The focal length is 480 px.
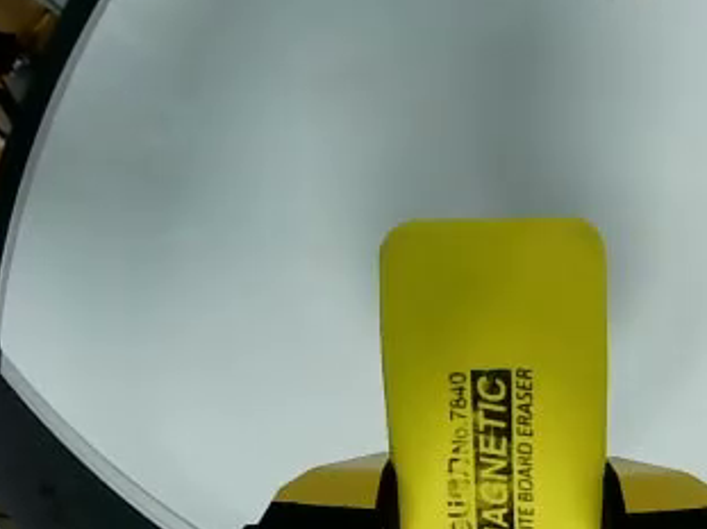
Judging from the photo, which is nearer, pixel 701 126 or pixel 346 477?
pixel 346 477

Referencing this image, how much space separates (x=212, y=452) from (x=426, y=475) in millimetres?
162

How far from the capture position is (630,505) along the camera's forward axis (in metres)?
0.07

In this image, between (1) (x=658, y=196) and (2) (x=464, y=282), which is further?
(1) (x=658, y=196)

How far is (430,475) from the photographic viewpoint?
9.4 cm

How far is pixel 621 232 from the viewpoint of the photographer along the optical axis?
166 mm

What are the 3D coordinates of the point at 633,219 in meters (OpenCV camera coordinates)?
(0.109, -0.018, 0.165)

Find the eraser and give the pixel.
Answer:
(494, 427)

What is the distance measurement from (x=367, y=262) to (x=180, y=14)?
0.19m

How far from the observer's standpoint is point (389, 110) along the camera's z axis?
199 mm

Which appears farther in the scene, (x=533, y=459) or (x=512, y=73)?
(x=512, y=73)

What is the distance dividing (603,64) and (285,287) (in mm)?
168

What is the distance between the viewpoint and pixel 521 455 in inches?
3.45

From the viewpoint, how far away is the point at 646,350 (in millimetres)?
161

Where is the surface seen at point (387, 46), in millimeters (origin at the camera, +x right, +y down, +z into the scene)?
(11, -98, 201)

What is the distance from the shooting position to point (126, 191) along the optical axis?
24.6 centimetres

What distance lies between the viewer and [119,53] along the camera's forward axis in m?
0.26

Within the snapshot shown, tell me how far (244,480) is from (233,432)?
0.96 inches
